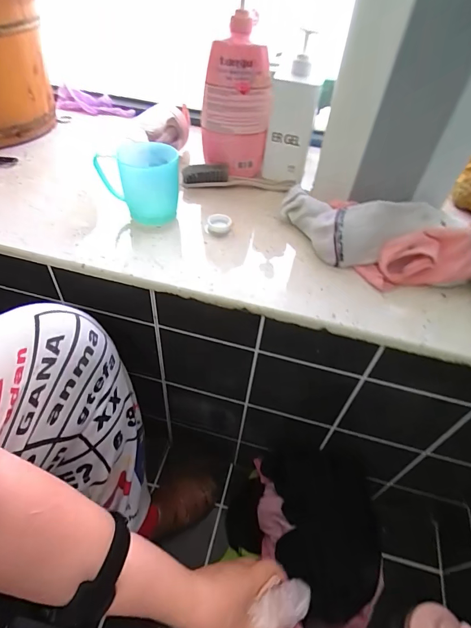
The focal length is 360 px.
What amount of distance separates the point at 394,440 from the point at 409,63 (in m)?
0.519

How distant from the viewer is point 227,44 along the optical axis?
20.28 inches

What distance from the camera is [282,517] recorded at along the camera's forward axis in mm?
611

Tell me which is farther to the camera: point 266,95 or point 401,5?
point 266,95

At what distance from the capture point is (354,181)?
559 mm

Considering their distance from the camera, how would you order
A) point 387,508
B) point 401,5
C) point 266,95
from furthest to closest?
point 387,508 > point 266,95 > point 401,5

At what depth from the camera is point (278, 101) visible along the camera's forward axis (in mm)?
560

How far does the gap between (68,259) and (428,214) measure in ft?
1.683

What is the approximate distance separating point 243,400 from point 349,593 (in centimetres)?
36.8

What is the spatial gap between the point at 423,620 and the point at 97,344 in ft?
2.045

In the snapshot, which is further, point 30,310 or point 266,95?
point 266,95

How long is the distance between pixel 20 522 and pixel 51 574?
2.13 inches

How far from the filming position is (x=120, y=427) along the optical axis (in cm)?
47.9

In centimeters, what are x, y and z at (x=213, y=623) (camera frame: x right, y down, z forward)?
(-2.2, 31.2, 35.9)

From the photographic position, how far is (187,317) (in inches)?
19.15

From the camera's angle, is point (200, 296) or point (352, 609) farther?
point (352, 609)

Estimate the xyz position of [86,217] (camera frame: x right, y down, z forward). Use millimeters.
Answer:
(-222, -144, 533)

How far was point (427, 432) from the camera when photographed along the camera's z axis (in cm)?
52.6

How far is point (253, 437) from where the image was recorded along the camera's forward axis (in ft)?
2.217

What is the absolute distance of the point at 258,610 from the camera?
15.47 inches

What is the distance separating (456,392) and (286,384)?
0.727 feet

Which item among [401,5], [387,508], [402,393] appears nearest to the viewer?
[401,5]

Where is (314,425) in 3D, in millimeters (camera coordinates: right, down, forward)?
(132, 185, 592)
